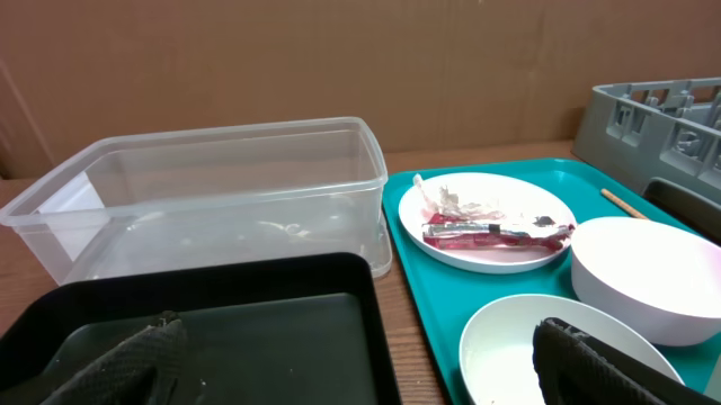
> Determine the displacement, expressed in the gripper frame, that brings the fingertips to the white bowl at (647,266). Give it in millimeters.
Using the gripper's own axes, the move from the fingertips to the white bowl at (647,266) is 255 mm to the right, 120 mm down and 196 mm forward.
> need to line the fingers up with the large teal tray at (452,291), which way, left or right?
Measured against the claw, the large teal tray at (452,291) lies right.
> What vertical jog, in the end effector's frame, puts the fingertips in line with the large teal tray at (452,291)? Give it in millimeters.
The up/down move of the end effector in its own frame that lines it up with the large teal tray at (452,291) is 145 mm down.
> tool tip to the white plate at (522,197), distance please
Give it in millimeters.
From the end effector fingertips to the white plate at (522,197) it is 407 mm.
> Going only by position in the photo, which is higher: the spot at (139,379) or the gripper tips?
In the photo, the gripper tips appear higher than the spot at (139,379).
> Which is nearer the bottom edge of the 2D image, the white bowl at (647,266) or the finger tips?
The finger tips are closer to the bottom edge than the white bowl at (647,266).
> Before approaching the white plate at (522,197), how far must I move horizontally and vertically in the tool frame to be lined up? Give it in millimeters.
To center the white plate at (522,197) on the tool axis, the gripper moves 197 mm to the right and 118 mm down.
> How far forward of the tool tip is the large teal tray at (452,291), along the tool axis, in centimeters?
The forward offset of the large teal tray at (452,291) from the gripper's fingertips along the gripper's axis is 19.2 cm.
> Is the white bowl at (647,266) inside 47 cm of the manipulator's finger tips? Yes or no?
Yes.
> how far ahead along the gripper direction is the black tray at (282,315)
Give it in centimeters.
Moving straight along its axis, the tool tip reaches the level of the black tray at (282,315) after 17.0 cm.
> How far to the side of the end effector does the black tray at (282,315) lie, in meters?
Lining my fingers up with the black tray at (282,315) takes a sideways move of 0.068 m to the left.
